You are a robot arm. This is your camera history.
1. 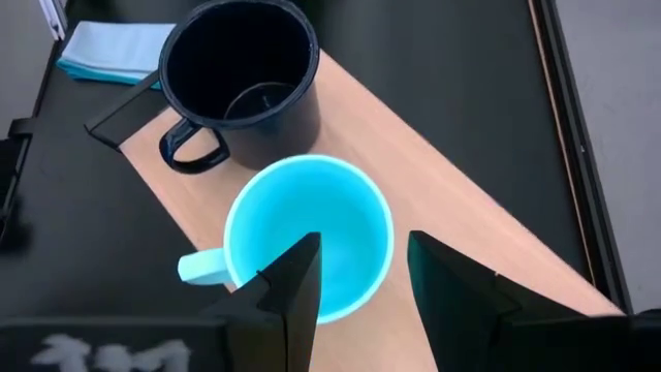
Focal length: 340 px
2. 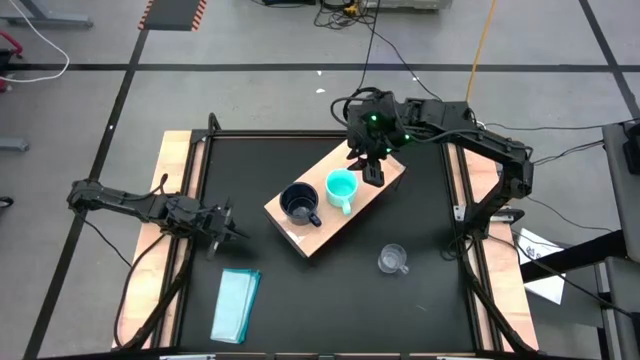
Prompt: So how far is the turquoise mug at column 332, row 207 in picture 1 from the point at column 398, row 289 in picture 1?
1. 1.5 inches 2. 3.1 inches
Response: 2. 3.1 inches

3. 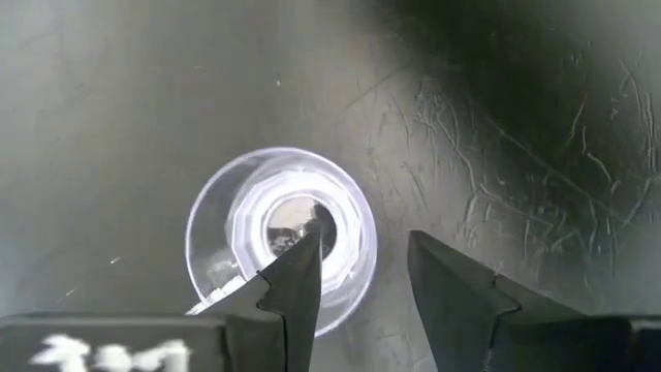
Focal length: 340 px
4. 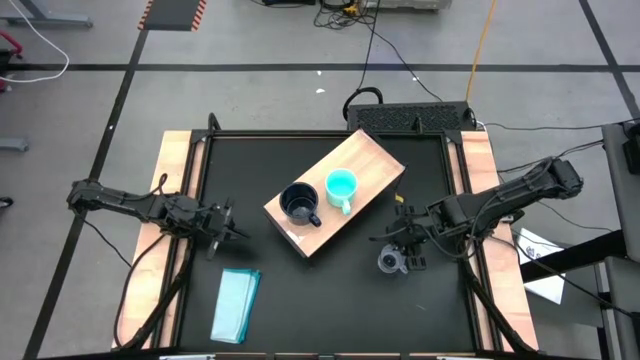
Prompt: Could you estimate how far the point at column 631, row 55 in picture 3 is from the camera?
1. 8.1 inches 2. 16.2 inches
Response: 1. 8.1 inches

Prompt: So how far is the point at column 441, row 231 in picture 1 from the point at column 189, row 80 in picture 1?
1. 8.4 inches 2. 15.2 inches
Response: 1. 8.4 inches

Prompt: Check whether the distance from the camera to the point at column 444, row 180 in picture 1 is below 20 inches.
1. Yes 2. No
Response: 1. Yes

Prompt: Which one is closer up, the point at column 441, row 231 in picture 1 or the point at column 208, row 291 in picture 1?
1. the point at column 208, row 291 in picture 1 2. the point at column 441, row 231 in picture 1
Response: 2. the point at column 441, row 231 in picture 1

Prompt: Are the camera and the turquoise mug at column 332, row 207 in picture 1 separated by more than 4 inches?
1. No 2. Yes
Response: 2. Yes

